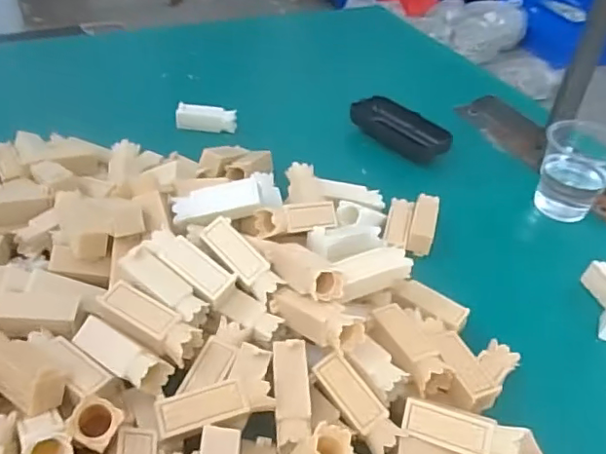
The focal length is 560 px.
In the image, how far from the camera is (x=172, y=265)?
0.346 m

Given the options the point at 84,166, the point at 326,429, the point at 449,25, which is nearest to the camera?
the point at 326,429

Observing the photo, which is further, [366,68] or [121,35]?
[121,35]

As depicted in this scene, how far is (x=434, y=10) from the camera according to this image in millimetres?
2650

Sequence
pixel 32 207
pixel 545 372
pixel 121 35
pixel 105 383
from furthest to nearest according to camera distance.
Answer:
pixel 121 35 → pixel 32 207 → pixel 545 372 → pixel 105 383

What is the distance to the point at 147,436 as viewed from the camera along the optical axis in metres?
0.281

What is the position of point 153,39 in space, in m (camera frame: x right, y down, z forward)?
(-0.334, -0.418, 1.253)

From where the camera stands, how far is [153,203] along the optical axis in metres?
0.375

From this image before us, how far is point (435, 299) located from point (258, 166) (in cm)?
19.6

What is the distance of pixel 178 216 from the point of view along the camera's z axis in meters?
0.383

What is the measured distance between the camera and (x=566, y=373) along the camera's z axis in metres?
0.390

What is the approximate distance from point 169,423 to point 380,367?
0.402 ft

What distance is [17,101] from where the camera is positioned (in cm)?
109.2

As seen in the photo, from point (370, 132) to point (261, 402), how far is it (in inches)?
14.95

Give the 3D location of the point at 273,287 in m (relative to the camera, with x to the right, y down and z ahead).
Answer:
(-0.019, 0.038, 0.354)

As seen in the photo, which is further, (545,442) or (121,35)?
(121,35)

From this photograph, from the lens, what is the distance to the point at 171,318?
12.82 inches

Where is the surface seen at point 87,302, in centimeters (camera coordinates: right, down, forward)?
(-13.6, 4.8, 35.3)

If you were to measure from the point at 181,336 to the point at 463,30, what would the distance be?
2.568m

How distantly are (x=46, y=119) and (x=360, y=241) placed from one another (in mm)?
978

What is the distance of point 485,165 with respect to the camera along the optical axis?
58.4 cm

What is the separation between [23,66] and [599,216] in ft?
3.460

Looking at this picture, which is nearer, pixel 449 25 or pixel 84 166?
pixel 84 166
